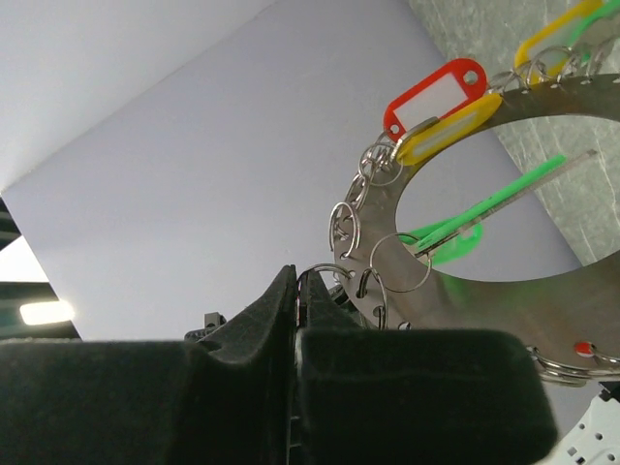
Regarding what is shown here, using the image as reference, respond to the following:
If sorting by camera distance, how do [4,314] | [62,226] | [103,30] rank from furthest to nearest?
[4,314] → [62,226] → [103,30]

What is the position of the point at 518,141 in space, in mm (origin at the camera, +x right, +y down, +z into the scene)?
(312, -136, 585)

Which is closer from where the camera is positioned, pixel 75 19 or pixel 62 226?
pixel 75 19

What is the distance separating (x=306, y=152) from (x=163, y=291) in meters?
0.390

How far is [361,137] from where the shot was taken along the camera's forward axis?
705 millimetres

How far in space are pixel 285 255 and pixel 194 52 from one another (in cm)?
43.2

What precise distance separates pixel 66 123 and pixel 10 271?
25.56 inches

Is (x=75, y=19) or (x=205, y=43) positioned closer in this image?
(x=75, y=19)

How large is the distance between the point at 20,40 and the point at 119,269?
417 mm

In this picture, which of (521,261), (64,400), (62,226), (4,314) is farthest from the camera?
(4,314)

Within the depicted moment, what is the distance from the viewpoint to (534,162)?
0.575 metres

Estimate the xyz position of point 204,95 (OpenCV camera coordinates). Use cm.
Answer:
(-22.0, -26.3, 74.3)

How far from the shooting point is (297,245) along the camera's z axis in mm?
713

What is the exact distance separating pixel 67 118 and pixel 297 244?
49.6 centimetres

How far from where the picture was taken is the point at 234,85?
0.737 metres

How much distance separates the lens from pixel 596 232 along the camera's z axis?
20.82 inches

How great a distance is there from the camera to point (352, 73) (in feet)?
2.334

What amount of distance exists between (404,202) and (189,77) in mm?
486

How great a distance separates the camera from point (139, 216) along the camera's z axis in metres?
0.756

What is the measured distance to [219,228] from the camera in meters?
0.734

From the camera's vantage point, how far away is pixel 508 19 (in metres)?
0.457

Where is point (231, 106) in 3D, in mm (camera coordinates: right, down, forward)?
(-167, -240, 736)
